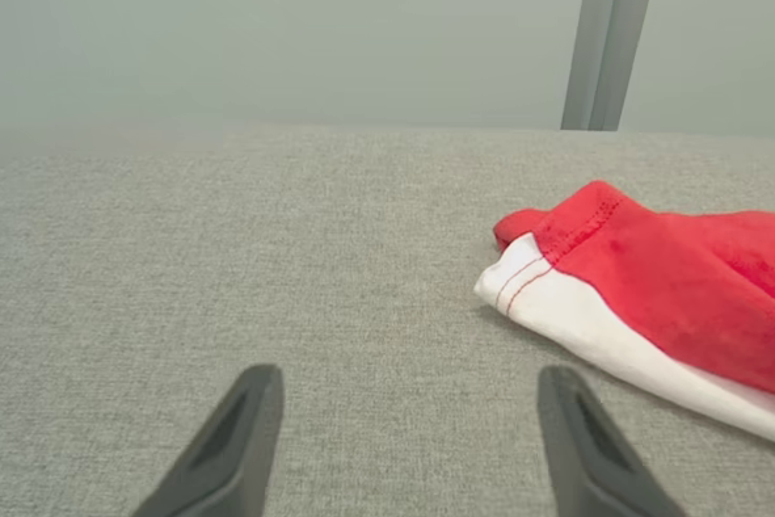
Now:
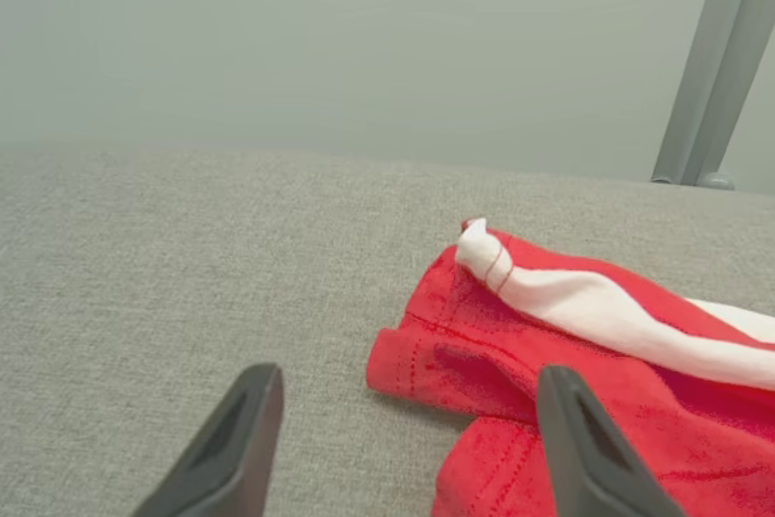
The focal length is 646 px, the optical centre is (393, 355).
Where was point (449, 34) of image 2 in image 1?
[361, 16]
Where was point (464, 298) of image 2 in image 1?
moved
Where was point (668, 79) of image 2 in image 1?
[563, 43]
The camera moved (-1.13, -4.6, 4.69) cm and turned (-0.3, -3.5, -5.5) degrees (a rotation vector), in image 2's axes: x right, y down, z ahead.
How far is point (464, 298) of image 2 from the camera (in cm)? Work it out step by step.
Same point in image 1: it moved, so can't triangulate
Depth ≈ 19.6 cm
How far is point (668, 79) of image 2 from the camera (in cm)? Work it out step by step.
Same point in image 1: (563, 43)
Lens distortion: small
Without the rotation = (563, 43) rotated by (0.3, 3.5, 5.5) degrees = (637, 53)
Parallax in x = 637 - 668 = -31 px
Pixels from centre = 637 - 393 = 244 px
Depth = (focal length * move right - pixels from centre * move ahead) / parallax = (646 * (-1.13) - 244 * 4.69) / (-31) = (-729.98 - 1144.36) / (-31) = -1874.34 / (-31) = 60.5 cm
